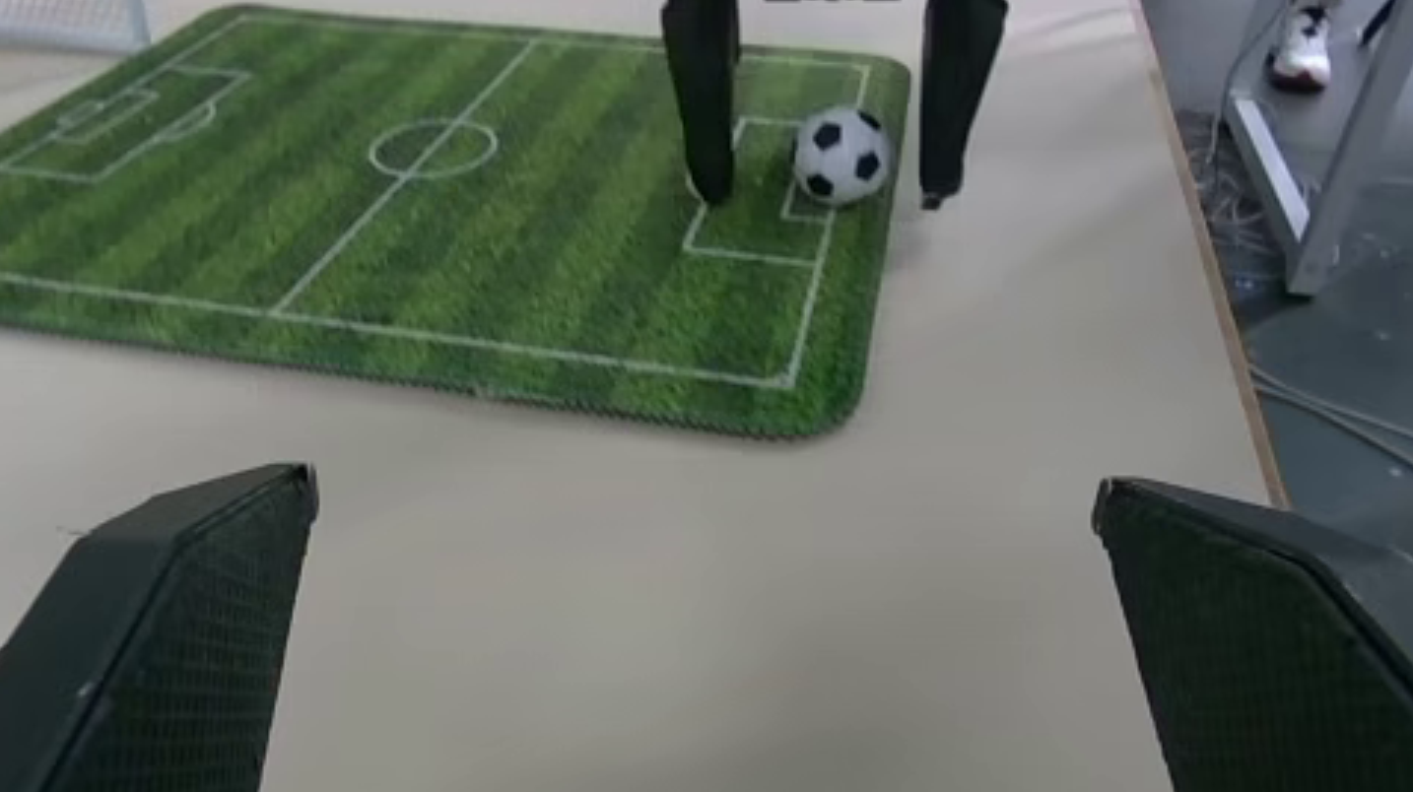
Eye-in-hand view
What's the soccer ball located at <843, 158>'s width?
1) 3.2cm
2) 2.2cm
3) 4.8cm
2)

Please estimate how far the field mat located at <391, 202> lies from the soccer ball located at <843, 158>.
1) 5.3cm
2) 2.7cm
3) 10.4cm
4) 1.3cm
3)

